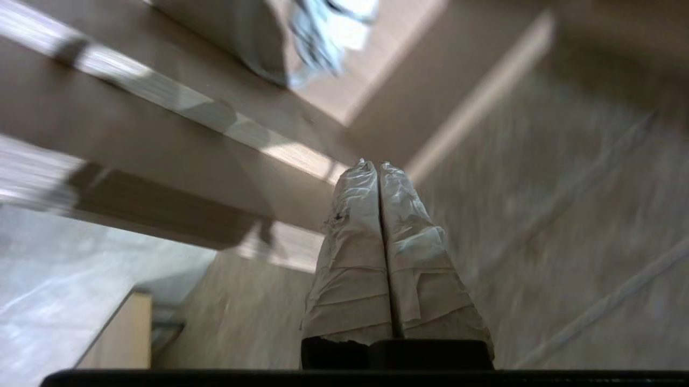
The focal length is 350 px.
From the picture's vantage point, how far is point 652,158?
0.912ft

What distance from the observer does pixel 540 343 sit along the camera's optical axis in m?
0.299

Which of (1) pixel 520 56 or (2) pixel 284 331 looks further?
(2) pixel 284 331

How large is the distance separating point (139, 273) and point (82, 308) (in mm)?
149

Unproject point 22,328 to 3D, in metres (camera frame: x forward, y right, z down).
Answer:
(0.745, -0.709, 0.293)

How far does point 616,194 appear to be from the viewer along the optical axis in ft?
0.953

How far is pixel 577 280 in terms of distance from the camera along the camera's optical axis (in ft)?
0.963

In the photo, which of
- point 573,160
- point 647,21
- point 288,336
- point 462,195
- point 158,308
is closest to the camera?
point 647,21

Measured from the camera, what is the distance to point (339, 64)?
1.175 feet

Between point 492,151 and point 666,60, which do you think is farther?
point 492,151

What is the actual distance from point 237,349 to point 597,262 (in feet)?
1.987

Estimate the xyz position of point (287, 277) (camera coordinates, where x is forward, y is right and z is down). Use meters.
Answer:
(0.600, -0.103, 0.144)

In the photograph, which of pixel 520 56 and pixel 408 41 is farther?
pixel 408 41

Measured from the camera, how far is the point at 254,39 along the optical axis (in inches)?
12.53

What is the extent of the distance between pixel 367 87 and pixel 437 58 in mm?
85

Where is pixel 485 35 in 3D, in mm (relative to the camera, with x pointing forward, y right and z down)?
(299, 121, -139)

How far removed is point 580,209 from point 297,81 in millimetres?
297

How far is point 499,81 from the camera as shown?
0.948 ft

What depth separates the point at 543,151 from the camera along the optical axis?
1.136 ft

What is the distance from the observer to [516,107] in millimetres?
383

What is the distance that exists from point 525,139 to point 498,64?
11.9cm

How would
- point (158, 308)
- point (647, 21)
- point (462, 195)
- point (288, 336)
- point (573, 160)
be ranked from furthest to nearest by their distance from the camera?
point (158, 308) → point (288, 336) → point (462, 195) → point (573, 160) → point (647, 21)

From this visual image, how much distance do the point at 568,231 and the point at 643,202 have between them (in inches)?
2.31
